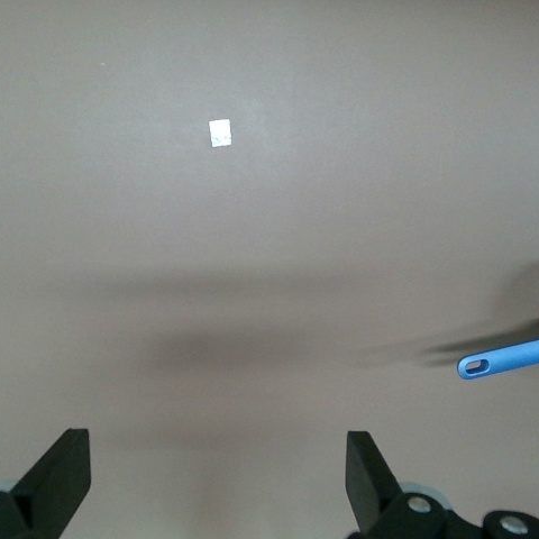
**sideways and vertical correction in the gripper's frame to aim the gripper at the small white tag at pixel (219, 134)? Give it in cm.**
left: 2.4 and up: 20.0

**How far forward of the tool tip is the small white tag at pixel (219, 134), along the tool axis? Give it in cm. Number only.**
38.5

